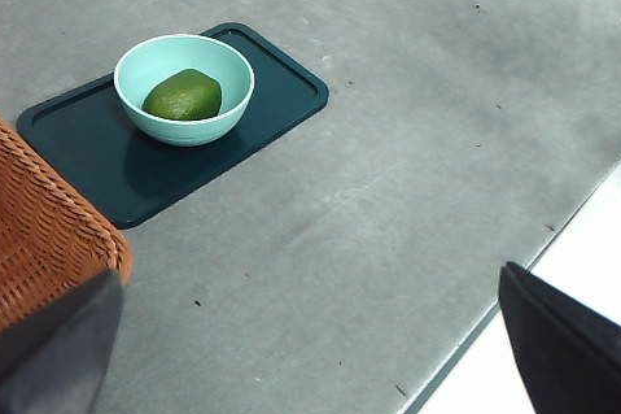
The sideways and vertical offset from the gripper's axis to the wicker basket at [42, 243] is 7.7 inches to the left and 5.8 inches down.
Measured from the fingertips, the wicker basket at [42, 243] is 14.3 inches away.
